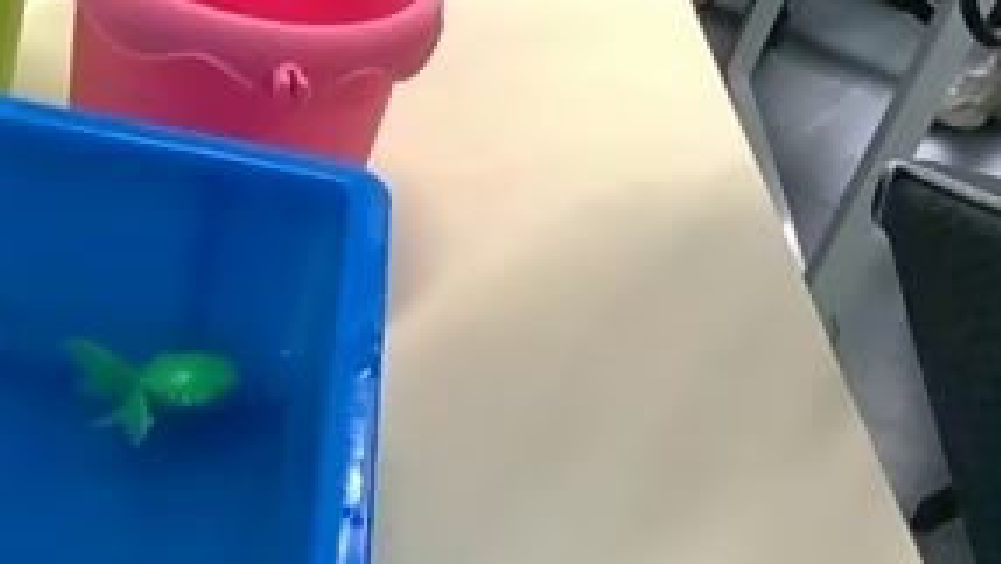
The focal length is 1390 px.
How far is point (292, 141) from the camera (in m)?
0.393
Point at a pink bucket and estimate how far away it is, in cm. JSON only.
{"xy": [201, 40], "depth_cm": 38.0}
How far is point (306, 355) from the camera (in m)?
0.333
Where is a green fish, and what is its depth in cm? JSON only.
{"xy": [176, 380], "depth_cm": 34.1}
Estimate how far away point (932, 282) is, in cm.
9.2
